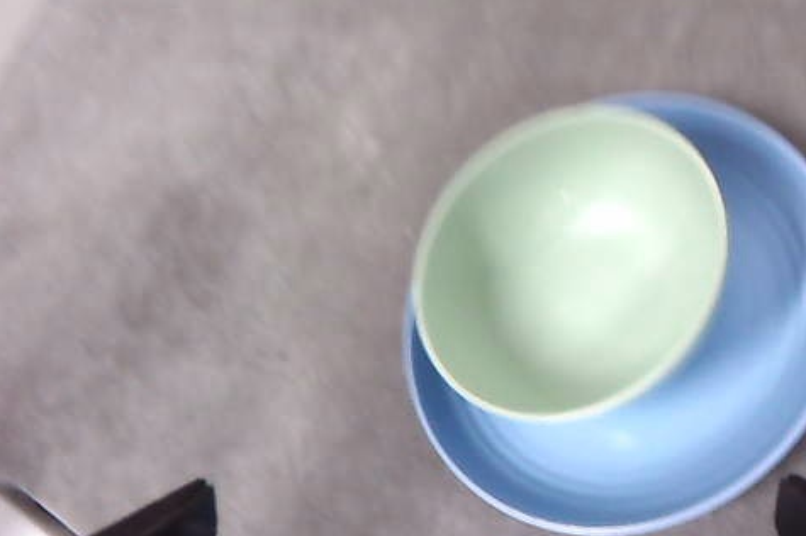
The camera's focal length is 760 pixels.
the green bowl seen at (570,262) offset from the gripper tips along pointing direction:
9.7 in
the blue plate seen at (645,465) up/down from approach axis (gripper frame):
Down by 4.0 in
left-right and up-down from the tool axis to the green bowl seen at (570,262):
Right by 1.4 in, down by 1.4 in
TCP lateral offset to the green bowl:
Right by 1.4 in
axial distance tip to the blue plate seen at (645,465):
6.8 in
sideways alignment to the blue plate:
Right by 2.5 in
